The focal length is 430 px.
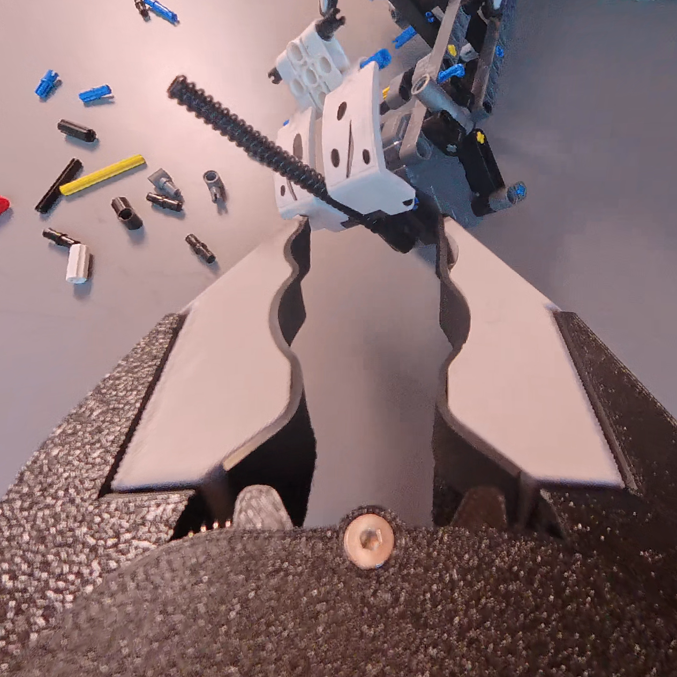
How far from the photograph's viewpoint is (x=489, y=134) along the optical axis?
20.9 centimetres

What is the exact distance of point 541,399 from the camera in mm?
74

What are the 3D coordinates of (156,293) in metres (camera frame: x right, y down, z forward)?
(-0.078, -0.022, 0.198)

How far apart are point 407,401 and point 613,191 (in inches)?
5.85

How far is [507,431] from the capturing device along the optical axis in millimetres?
71

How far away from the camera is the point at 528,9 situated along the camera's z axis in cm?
23.2

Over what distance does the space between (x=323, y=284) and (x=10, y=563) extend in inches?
5.69

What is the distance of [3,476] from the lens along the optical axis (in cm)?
18.2

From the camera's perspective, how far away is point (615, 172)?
0.198 metres

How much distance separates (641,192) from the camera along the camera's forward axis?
19.4 centimetres

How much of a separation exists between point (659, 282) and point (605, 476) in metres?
0.167

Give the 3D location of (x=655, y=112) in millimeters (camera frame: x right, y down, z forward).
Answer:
(178, -126, 206)

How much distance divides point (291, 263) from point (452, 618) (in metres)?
0.081

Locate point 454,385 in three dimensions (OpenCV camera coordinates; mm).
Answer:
(21, 8, 78)

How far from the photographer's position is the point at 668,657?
46mm

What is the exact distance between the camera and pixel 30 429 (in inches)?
7.32
